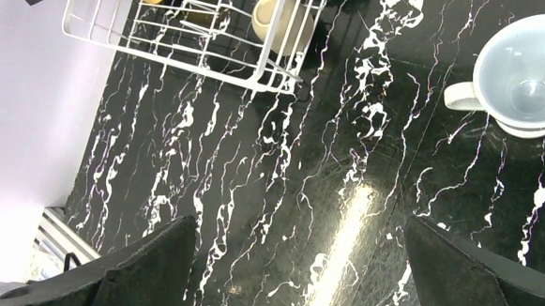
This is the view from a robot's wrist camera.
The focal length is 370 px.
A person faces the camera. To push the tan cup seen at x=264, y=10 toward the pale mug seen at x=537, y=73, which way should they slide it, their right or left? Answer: left
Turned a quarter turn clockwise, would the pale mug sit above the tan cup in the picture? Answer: no
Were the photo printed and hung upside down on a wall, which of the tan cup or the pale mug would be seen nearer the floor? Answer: the tan cup
